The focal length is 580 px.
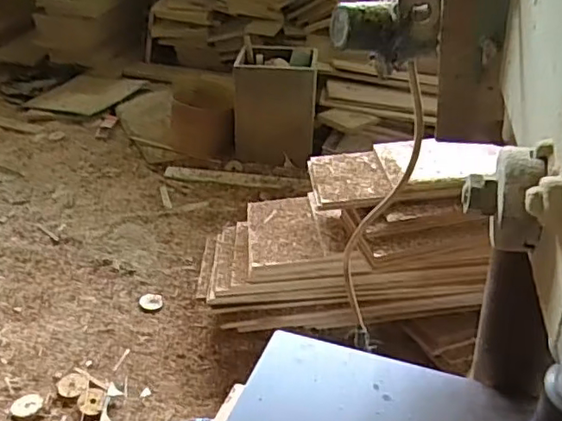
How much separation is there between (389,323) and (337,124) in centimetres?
71.5

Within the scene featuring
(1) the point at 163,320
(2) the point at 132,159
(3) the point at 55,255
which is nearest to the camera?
(1) the point at 163,320

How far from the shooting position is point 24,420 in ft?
3.428

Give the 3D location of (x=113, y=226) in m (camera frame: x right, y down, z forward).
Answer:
(-0.453, 0.043, 1.580)

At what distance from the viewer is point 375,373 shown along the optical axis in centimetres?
56.0

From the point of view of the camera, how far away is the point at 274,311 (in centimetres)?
118.0

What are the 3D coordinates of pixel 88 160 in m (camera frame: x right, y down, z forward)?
(-0.634, -0.163, 1.924)

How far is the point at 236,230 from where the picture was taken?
1323 millimetres

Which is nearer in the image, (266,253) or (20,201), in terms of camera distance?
(266,253)

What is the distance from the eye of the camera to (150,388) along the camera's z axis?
1.126m

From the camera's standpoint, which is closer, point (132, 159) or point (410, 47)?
point (410, 47)

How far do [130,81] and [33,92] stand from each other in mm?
393

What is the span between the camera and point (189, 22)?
267.2 cm

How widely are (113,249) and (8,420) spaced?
0.529 metres

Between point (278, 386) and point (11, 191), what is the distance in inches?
58.13

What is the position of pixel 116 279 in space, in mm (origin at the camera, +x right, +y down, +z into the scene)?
(-397, 167, 1408)

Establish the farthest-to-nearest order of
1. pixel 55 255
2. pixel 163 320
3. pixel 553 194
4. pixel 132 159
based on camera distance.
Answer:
pixel 132 159, pixel 55 255, pixel 163 320, pixel 553 194

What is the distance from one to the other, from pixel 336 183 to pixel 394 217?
13.8cm

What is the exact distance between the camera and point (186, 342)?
4.020 feet

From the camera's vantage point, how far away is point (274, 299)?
1.163 m

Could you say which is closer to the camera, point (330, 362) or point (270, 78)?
point (330, 362)

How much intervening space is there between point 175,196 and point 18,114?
95.4cm

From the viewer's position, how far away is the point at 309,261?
108.4cm
